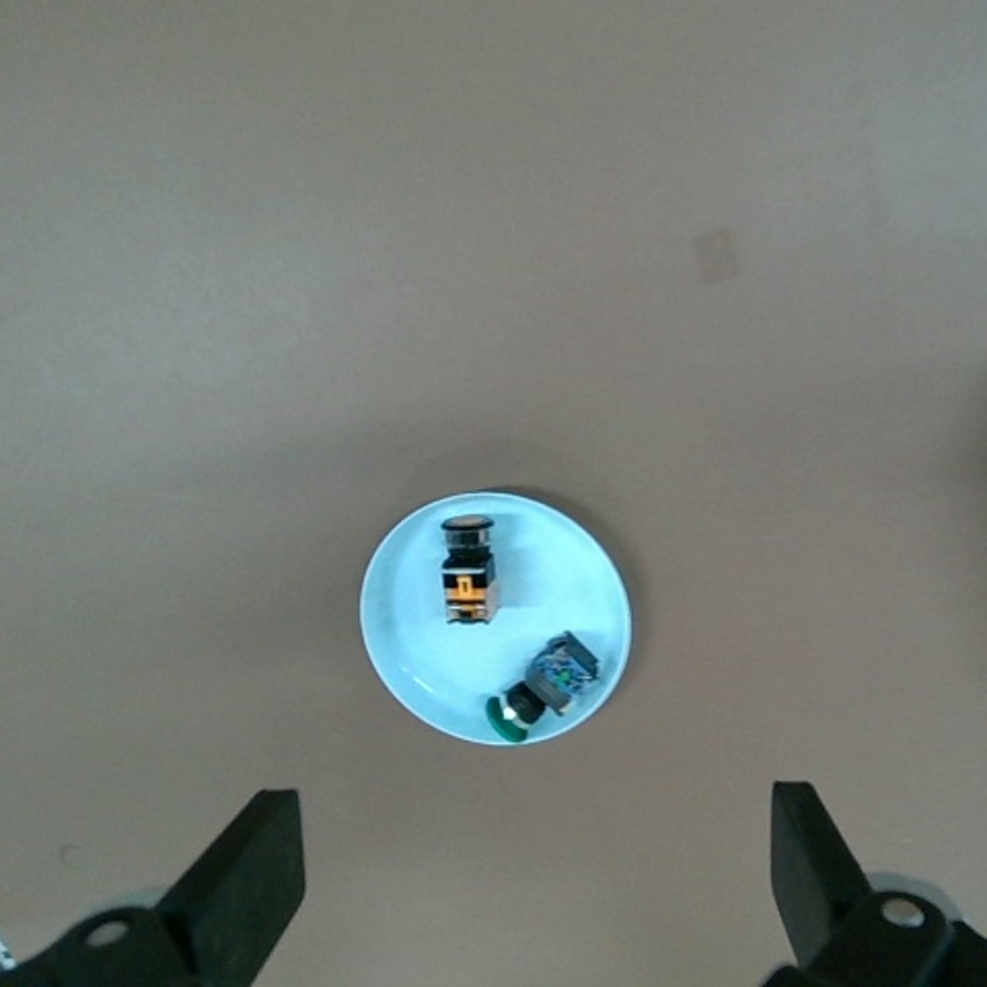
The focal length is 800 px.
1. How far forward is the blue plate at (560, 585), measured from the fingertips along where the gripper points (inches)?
Approximately 15.0 in
